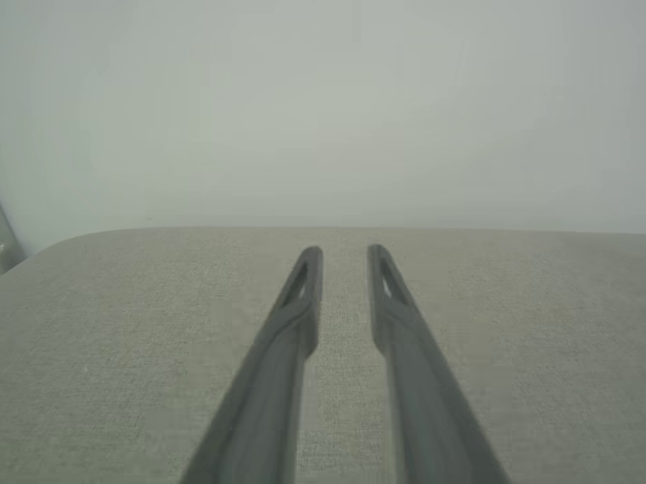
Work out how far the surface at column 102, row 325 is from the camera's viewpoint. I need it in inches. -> 11.9 in
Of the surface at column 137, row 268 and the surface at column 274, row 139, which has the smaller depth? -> The surface at column 137, row 268
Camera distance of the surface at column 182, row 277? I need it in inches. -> 14.2 in
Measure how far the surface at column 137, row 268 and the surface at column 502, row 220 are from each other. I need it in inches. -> 25.4 in
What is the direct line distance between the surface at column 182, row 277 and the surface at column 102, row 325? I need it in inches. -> 3.2 in
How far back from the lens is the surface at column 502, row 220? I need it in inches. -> 25.9 in
